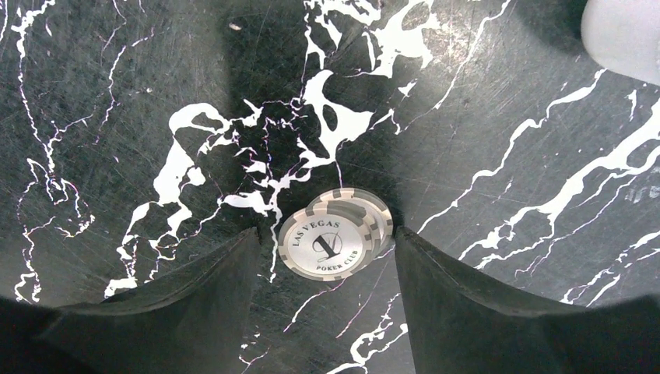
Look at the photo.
depth to the white poker chip at pixel <328, 239> (cm) ... 13.8
hand lateral shift for the white poker chip at pixel <328, 239> (cm; use signs: + is right) ... 0.1
